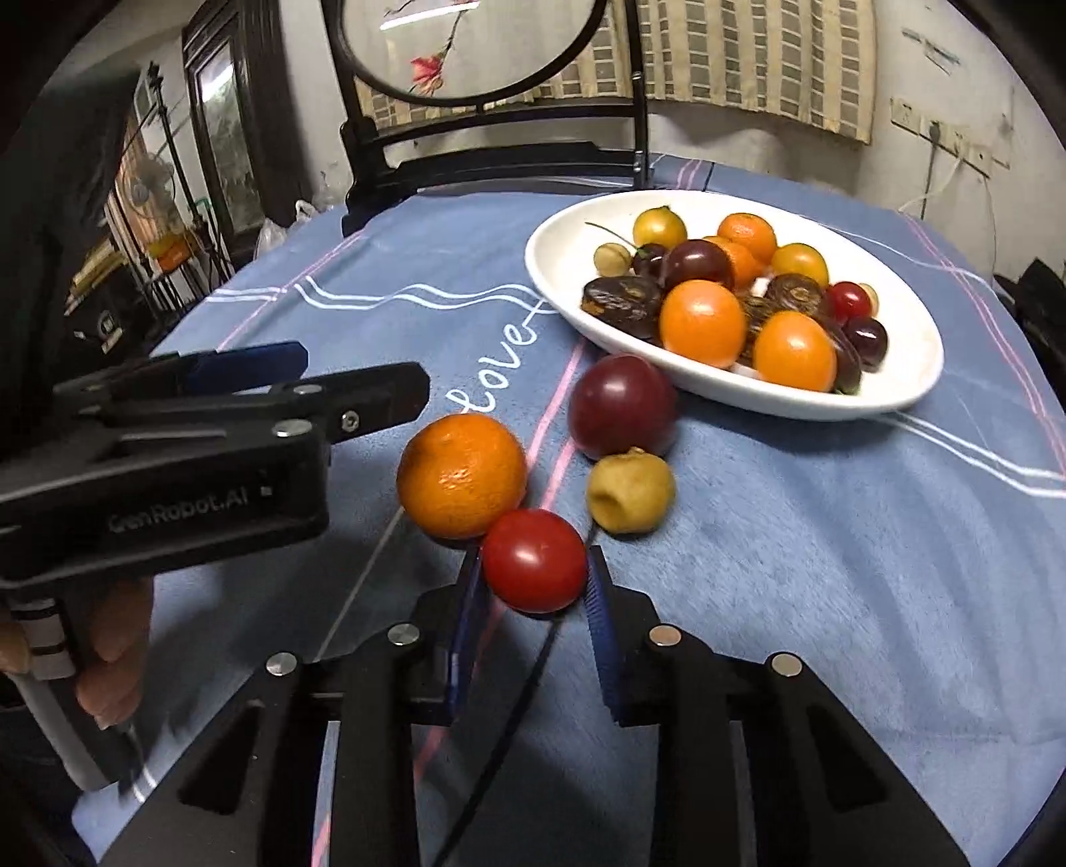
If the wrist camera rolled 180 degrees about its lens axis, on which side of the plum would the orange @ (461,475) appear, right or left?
right
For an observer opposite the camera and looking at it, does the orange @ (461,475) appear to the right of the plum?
yes
